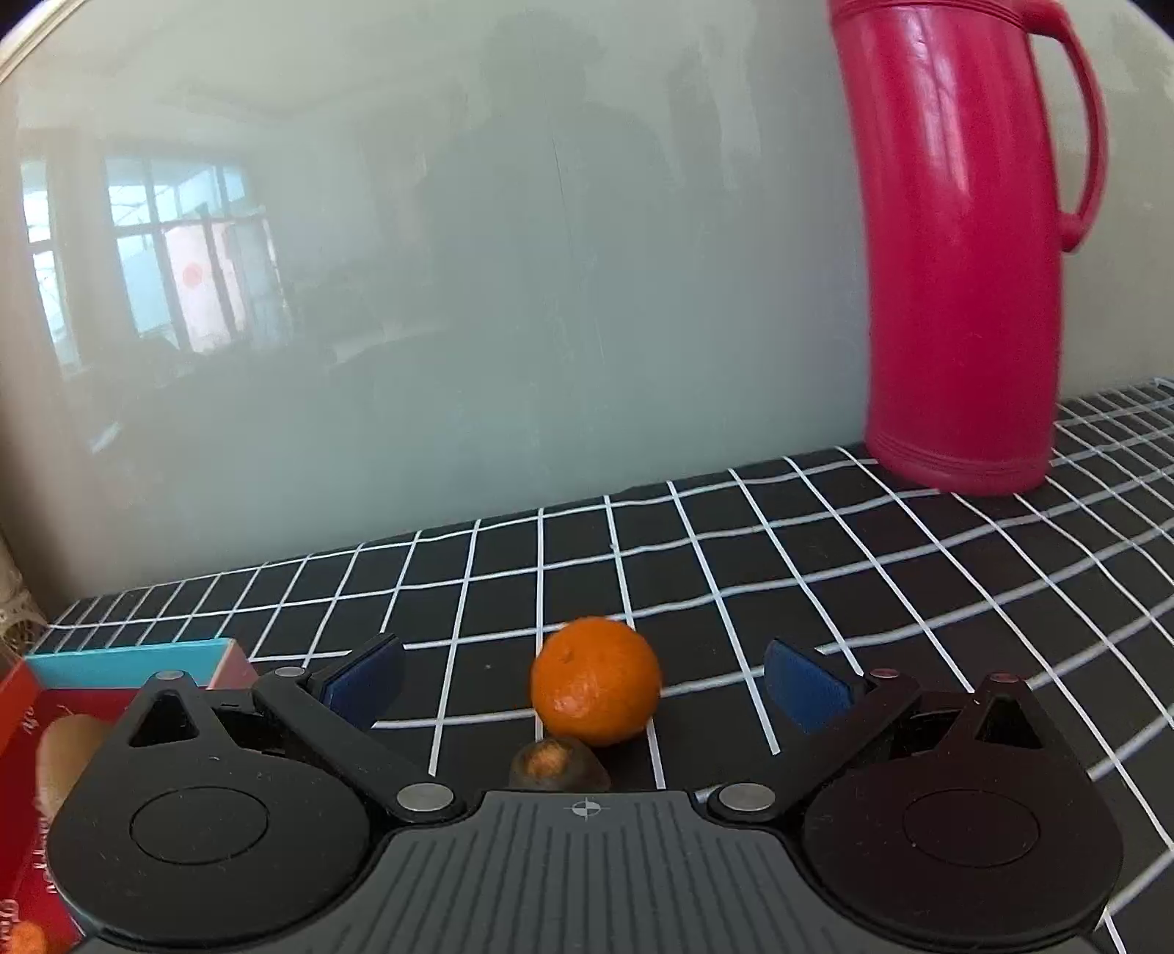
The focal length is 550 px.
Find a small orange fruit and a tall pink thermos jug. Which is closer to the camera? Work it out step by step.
Small orange fruit: pixel (596, 674), depth ~ 15.3 cm
Tall pink thermos jug: pixel (968, 230), depth ~ 19.3 cm
Depths: 15.3 < 19.3
Answer: small orange fruit
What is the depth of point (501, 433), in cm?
33.8
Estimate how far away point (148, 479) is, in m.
0.330
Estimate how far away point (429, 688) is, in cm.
20.4
